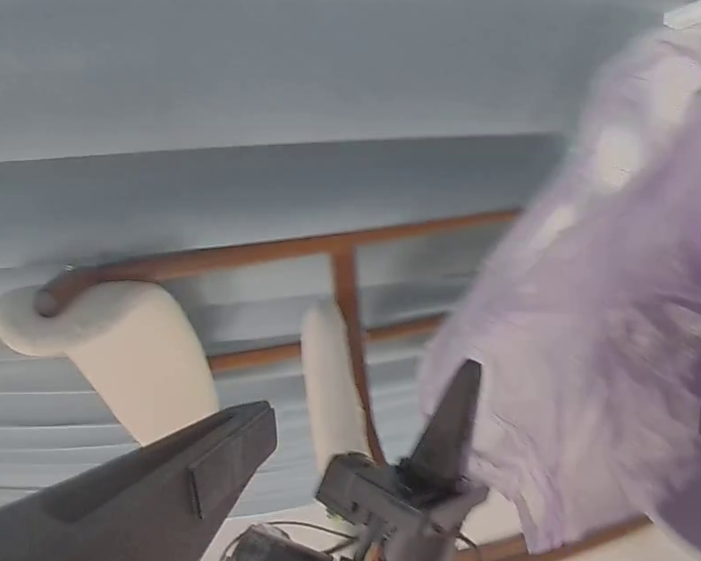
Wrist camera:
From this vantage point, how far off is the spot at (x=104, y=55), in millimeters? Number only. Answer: 339
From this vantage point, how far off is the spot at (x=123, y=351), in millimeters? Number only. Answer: 653
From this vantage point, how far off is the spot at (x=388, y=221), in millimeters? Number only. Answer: 534
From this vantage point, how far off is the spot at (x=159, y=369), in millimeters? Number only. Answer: 696
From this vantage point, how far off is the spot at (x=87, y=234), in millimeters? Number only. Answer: 497
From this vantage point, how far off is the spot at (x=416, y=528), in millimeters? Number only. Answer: 270
